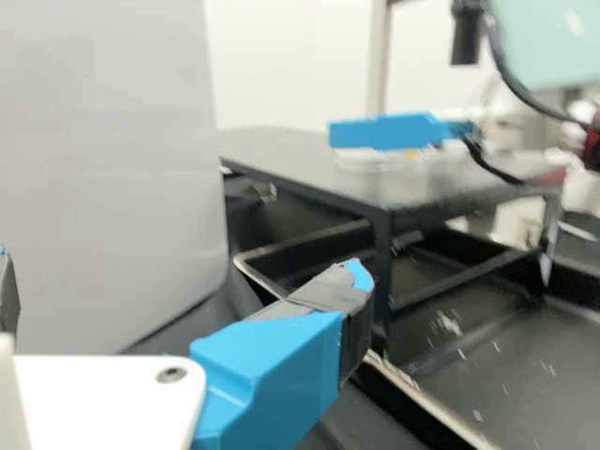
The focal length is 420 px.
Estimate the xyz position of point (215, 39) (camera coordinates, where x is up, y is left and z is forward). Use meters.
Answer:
(0.505, 0.224, 1.145)

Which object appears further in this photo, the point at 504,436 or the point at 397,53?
the point at 397,53

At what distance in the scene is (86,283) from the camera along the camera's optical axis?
0.343 metres

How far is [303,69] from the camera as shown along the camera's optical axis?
1136 millimetres

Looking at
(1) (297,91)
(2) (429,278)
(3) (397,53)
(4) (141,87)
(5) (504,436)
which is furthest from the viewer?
(1) (297,91)

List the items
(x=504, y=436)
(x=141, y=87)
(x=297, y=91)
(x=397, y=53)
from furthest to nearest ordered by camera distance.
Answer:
1. (x=297, y=91)
2. (x=397, y=53)
3. (x=141, y=87)
4. (x=504, y=436)

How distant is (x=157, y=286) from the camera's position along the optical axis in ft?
1.314

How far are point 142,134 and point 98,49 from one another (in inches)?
2.78

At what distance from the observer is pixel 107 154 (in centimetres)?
34.0

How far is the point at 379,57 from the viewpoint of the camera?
696mm

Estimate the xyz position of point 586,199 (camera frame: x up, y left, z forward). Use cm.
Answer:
(4.6, -48.2, 71.2)

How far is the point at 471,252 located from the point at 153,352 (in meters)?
0.389

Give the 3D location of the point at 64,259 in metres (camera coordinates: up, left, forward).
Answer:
(-0.025, 0.179, 0.326)

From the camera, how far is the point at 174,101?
1.264 feet

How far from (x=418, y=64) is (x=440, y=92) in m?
0.084

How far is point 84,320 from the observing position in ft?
1.138

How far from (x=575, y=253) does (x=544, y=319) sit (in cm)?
18.8

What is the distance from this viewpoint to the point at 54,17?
294 millimetres

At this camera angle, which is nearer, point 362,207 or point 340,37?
point 362,207

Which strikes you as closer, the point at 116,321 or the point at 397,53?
the point at 116,321

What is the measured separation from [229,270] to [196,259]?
1.63 inches

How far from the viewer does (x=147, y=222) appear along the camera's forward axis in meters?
0.381

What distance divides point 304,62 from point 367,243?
71.5 centimetres
